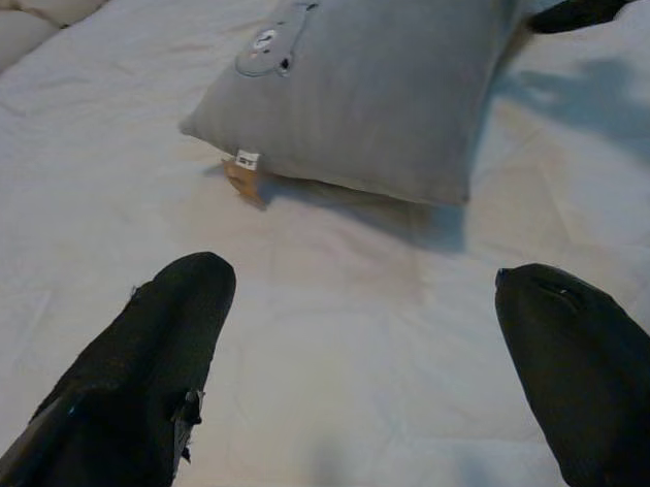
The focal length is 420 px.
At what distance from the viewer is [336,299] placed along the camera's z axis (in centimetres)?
32.0

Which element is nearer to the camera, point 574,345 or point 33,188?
point 574,345

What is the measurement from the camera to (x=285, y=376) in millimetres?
292

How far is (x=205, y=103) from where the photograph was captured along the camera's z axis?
1.216 feet

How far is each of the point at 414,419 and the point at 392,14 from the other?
269 mm

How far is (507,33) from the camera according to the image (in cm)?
33.9

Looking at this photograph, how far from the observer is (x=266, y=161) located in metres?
0.360

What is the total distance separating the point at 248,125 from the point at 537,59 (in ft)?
0.996

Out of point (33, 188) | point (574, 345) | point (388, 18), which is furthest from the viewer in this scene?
point (33, 188)

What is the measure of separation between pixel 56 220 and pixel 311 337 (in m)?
0.353

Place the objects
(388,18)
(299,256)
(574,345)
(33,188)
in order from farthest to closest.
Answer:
(33,188), (299,256), (388,18), (574,345)

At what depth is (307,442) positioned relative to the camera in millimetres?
262

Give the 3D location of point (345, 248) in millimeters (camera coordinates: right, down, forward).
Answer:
(16, 4, 347)

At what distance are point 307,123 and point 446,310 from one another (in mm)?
169

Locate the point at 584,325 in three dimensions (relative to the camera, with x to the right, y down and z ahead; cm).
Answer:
(4.5, 1.4, 7.3)

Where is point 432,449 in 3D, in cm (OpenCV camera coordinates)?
(6.3, 12.1, 24.6)

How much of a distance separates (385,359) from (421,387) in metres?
0.029

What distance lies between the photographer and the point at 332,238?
1.167ft

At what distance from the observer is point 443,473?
0.238 meters

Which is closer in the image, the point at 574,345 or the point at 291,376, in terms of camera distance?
the point at 574,345

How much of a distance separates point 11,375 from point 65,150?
334 mm

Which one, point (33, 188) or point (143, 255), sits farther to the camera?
point (33, 188)

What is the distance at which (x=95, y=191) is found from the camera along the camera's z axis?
0.489 m
